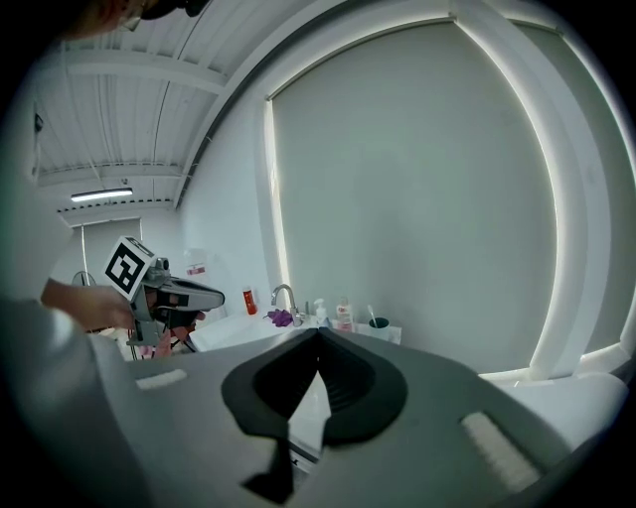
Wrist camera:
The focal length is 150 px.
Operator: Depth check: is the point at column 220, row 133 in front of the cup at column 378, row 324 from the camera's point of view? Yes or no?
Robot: No.
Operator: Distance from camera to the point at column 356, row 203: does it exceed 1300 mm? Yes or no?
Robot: No.
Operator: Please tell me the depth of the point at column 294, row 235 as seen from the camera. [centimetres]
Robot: 94.9 cm.
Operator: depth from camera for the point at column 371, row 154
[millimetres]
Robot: 617 mm.
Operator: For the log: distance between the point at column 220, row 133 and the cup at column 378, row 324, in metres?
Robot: 2.077 m.
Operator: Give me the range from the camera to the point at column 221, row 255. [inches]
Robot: 51.8 in.
